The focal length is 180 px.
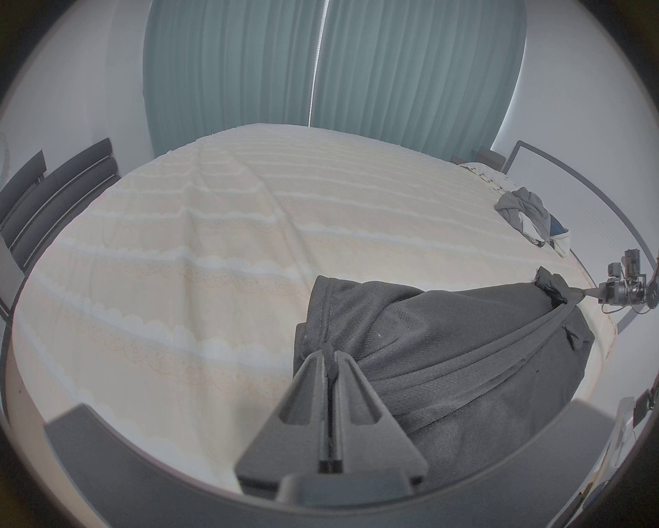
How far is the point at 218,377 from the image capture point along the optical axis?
9.1 centimetres

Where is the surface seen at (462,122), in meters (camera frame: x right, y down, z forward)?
(1.190, -1.257, 1.061)

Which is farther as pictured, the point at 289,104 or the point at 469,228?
the point at 289,104

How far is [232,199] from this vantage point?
229 mm

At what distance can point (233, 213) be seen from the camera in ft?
0.673

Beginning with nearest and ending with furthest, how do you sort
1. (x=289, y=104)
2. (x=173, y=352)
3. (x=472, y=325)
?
1. (x=173, y=352)
2. (x=472, y=325)
3. (x=289, y=104)

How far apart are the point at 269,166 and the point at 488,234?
0.479 m

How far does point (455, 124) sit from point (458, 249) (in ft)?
5.714

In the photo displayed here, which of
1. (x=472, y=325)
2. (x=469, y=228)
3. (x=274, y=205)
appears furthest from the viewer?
(x=469, y=228)

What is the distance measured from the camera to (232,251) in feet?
0.535

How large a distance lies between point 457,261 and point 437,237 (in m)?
0.051

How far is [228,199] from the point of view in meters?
0.228

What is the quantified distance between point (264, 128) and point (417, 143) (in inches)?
49.43

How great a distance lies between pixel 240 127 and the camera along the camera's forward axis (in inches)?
28.18

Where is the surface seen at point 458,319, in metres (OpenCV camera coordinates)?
(0.120, 0.051, 0.138)

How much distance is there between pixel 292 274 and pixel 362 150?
2.063 feet

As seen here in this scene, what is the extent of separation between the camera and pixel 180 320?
10.7 cm

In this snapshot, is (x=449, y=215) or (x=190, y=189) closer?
(x=190, y=189)

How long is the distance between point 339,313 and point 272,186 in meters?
0.237

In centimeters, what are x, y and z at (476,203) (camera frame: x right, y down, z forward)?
(46.0, -18.8, 43.3)

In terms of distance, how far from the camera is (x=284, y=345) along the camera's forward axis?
0.116 meters

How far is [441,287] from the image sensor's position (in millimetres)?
179

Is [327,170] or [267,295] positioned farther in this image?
[327,170]
